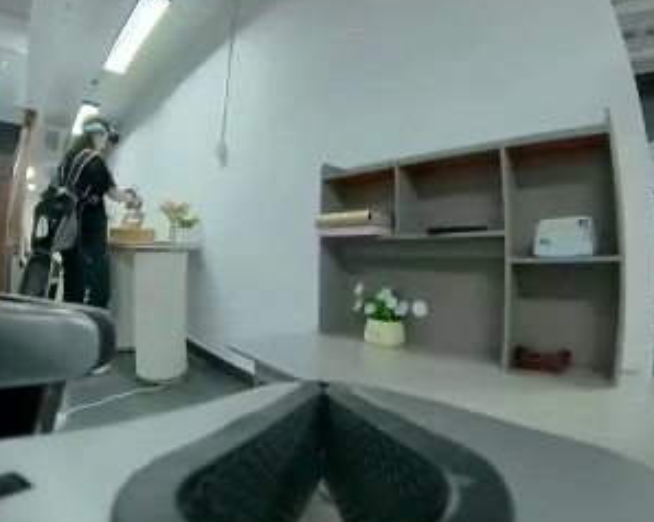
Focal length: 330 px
**Question:** Tell me how far into the scene point (483, 277) sits, measured from the camera.
(1) 79.8 inches
(2) 382.6 inches
(3) 36.5 inches
(4) 174.8 inches
**Answer:** (3)

**Question:** How far off is point (523, 3) from whoever took this picture?
(1) 30.9 inches
(2) 7.3 inches
(3) 63.5 inches
(4) 15.0 inches
**Answer:** (1)

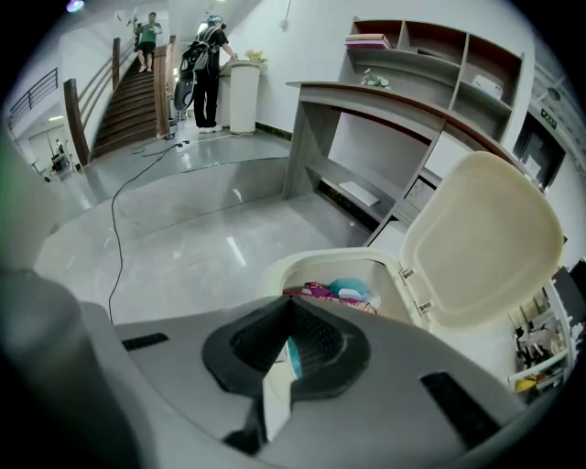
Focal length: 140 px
**Question:** Tell me how far into the scene point (174, 141) sits, measured from the camera.
(1) 61.7 inches
(2) 17.8 inches
(3) 26.9 inches
(4) 40.8 inches
**Answer:** (4)

**Question:** How far off is point (348, 228) from whoever took this picture?
(1) 36.1 inches
(2) 78.3 inches
**Answer:** (1)

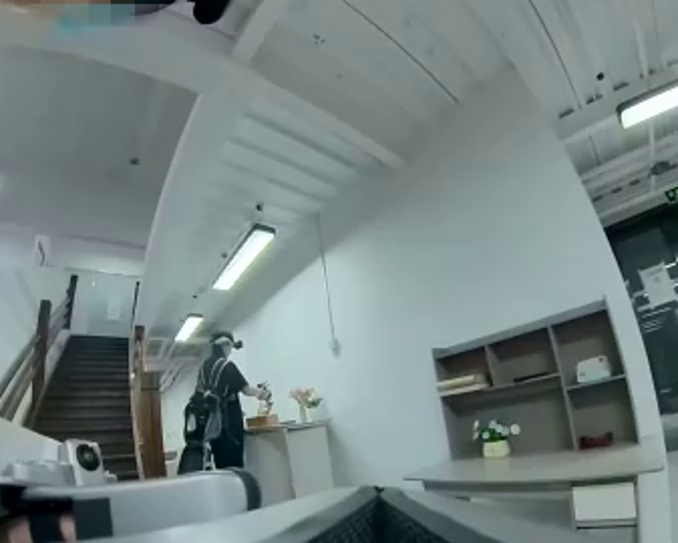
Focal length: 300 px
**Question:** Tell me how far into the scene point (355, 286) sits, measured from the camera.
(1) 202.1 inches
(2) 96.9 inches
**Answer:** (2)

**Question:** How far off is point (143, 300) from whoever took this picture?
(1) 145.7 inches
(2) 75.8 inches
(3) 279.9 inches
**Answer:** (1)

